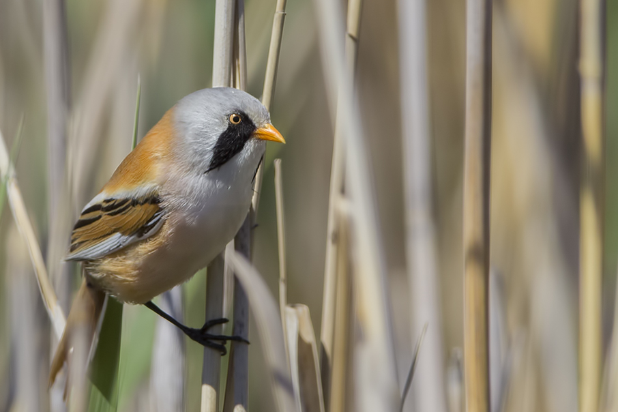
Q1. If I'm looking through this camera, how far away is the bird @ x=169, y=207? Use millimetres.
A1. 338 mm

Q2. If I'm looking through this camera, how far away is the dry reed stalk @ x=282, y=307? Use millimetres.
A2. 322 mm

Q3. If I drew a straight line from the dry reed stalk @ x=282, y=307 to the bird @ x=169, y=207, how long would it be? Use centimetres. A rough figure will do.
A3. 6 cm

